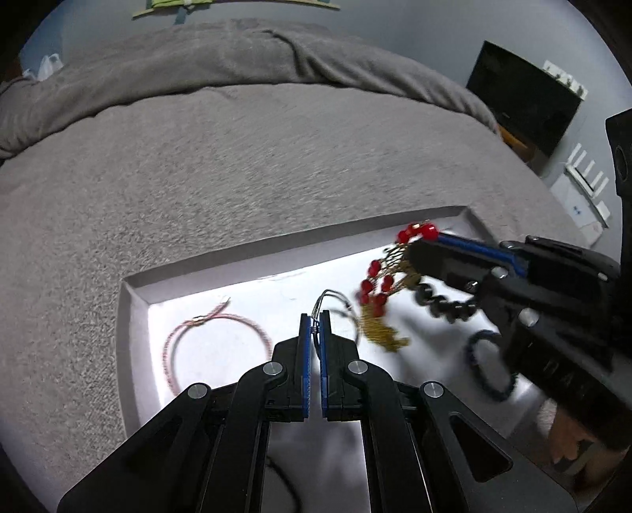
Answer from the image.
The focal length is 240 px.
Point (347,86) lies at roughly 45.3 cm from the camera.
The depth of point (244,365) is 13.3 cm.
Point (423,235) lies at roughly 11.4 cm from the camera.
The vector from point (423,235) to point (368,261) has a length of 7.5 cm.
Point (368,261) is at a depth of 18.6 cm.
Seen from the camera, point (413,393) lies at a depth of 6.9 cm.
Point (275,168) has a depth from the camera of 23.8 cm.
